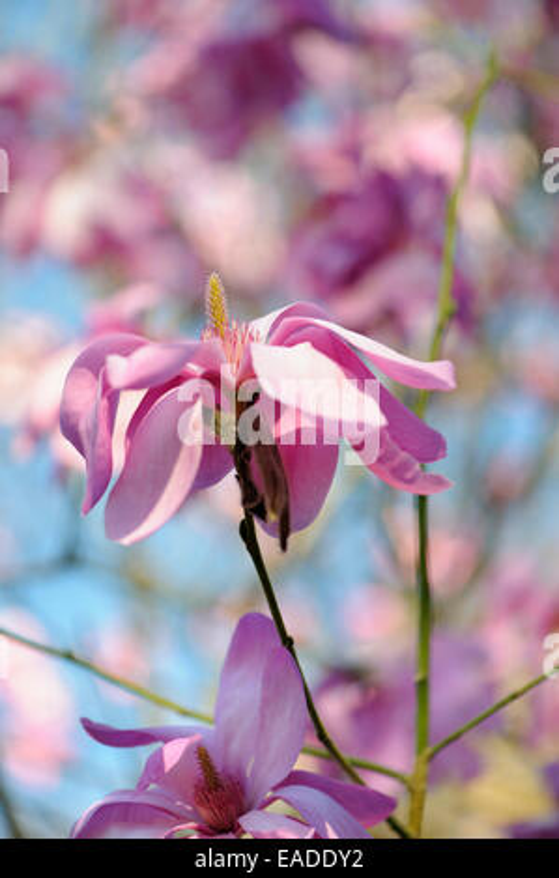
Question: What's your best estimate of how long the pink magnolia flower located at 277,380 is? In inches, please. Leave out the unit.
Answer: 6.8

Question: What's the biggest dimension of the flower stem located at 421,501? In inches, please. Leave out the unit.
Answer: 15.4

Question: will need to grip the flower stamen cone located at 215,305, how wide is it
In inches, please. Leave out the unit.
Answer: 0.3

